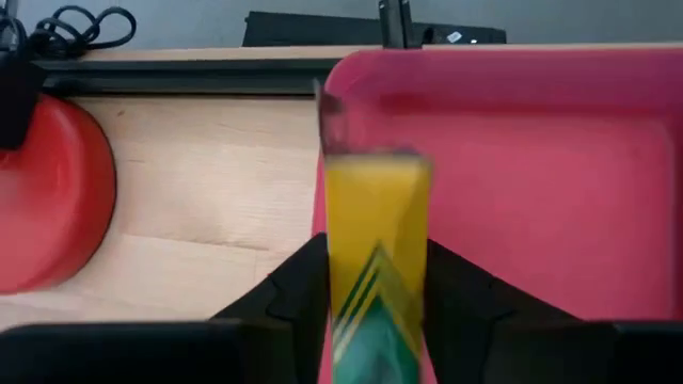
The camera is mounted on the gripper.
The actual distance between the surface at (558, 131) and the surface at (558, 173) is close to 2.4 centimeters.
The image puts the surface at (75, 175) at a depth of 22.7 centimeters.
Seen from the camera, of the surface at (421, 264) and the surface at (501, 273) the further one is the surface at (501, 273).
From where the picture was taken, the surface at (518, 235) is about 19.5 centimeters away.
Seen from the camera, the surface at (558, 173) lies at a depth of 19.4 centimeters.
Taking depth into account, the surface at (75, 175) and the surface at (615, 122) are 33.2 centimeters apart.
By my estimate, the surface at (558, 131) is 19.6 centimeters from the camera.
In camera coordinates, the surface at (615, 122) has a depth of 19.0 centimeters.
